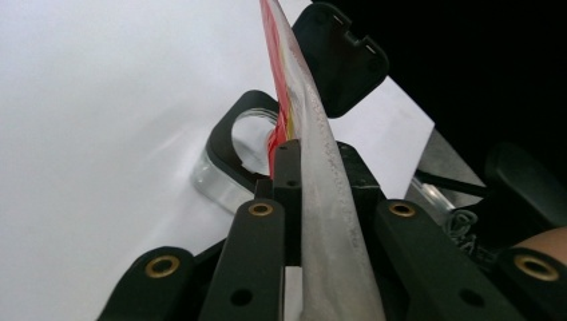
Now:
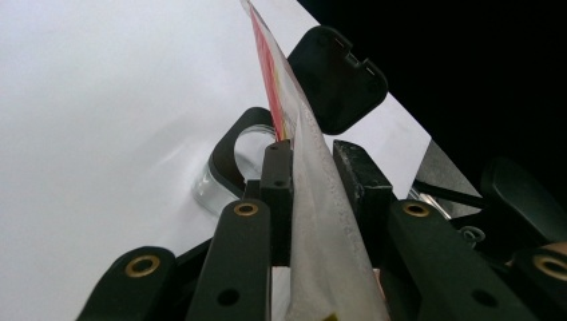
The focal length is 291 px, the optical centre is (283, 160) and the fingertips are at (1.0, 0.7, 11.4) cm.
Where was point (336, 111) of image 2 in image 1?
[336, 93]
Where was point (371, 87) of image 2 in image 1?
[371, 66]
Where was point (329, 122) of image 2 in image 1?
[330, 105]
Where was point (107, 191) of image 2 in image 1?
[104, 179]
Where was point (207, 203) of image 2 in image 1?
[207, 190]
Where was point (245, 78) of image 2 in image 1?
[243, 62]
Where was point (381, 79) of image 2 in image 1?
[382, 58]
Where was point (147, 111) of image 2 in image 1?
[144, 97]
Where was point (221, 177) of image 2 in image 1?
[220, 162]
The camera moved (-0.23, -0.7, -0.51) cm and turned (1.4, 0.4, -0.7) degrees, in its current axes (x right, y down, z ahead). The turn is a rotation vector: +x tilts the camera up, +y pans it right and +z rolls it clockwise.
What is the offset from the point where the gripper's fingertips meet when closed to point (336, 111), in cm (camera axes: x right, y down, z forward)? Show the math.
Same point in image 1: (336, 93)
Lens distortion: small
With the camera's turn undone = (336, 93) rotated by (-1.4, -0.4, 0.7) degrees = (334, 101)
Disparity in y = 101 − 111 = -10 px
Pixels from centre = 101 − 160 = -59 px
Depth = (focal length × move down − pixels from centre × move ahead) / disparity = (291 × (-0.7) − (-59) × (-0.51)) / (-10) = (-203.7 − 30.09) / (-10) = -233.79 / (-10) = 23.4 cm
Right of the camera = (x − centre x) × depth / focal length = (336 − 283) × 23.4 / 291 = 4.3 cm
Down from the camera = (y − centre y) × depth / focal length = (111 − 160) × 23.4 / 291 = -3.9 cm
From the fingertips = (right, down, depth) − fingertips = (4.3, -3.9, 23.4) − (1.0, 0.7, 11.4) = (3.3, -4.6, 12.0) cm
If I closed now, would that point be between the fingertips? no
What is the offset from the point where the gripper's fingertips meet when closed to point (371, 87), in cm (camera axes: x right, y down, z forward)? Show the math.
Same point in image 1: (371, 66)
Lens distortion: small
With the camera's turn undone = (371, 66) rotated by (-1.4, -0.4, 0.7) degrees = (369, 75)
Disparity in y = 75 − 87 = -12 px
Pixels from centre = 75 − 160 = -85 px
Depth = (focal length × move down − pixels from centre × move ahead) / disparity = (291 × (-0.7) − (-85) × (-0.51)) / (-12) = (-203.7 − 43.35) / (-12) = -247.05 / (-12) = 20.6 cm
Right of the camera = (x − centre x) × depth / focal length = (371 − 283) × 20.6 / 291 = 6.2 cm
Down from the camera = (y − centre y) × depth / focal length = (87 − 160) × 20.6 / 291 = -5.2 cm
From the fingertips = (right, down, depth) − fingertips = (6.2, -5.2, 20.6) − (1.0, 0.7, 11.4) = (5.2, -5.9, 9.2) cm
If I closed now, would that point be between the fingertips? no
